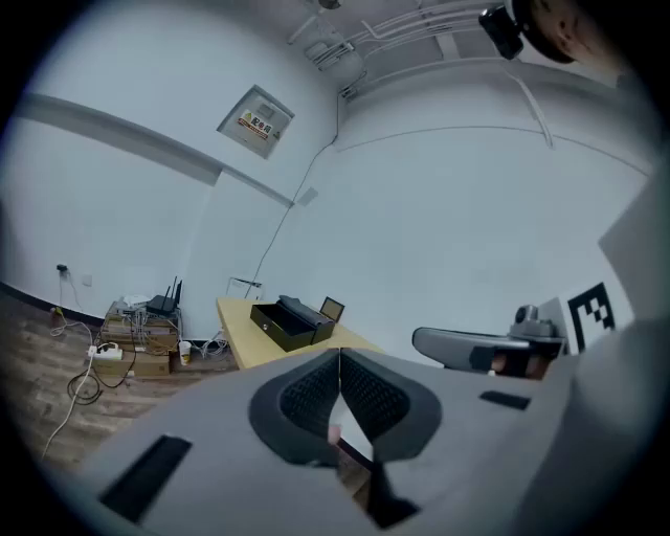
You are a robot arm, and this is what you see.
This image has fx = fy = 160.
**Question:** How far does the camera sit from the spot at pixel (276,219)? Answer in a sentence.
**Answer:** That's 1334 mm.

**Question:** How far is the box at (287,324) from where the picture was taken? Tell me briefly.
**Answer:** About 617 mm.

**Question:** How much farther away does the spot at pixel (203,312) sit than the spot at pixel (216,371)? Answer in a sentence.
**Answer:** My estimate is 156 mm.

